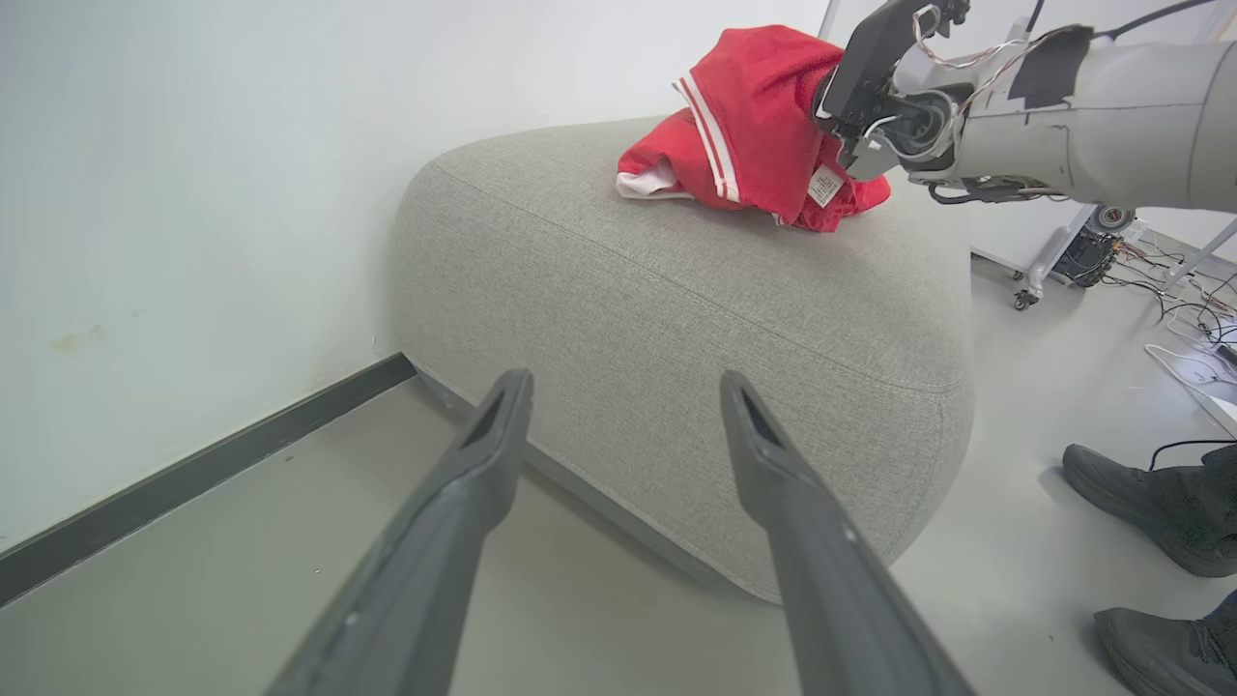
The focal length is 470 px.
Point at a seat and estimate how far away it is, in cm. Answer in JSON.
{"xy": [676, 289], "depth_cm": 35.5}
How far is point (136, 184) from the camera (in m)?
0.314
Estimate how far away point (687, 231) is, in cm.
38.3
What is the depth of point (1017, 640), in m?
0.530
